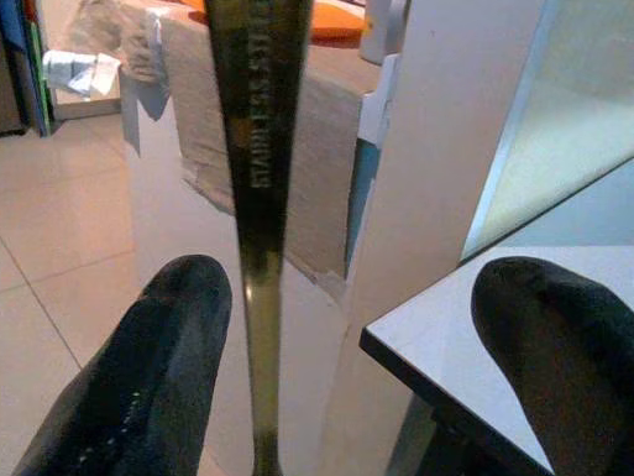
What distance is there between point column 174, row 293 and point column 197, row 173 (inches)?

Estimated: 24.4 inches.

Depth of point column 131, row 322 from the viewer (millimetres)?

75 millimetres, roughly.

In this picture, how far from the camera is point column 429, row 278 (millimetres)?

379 millimetres.

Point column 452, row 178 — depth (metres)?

Maybe 0.337 metres.

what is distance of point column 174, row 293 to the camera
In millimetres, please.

Depth: 84 millimetres.

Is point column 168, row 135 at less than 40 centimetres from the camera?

Nope

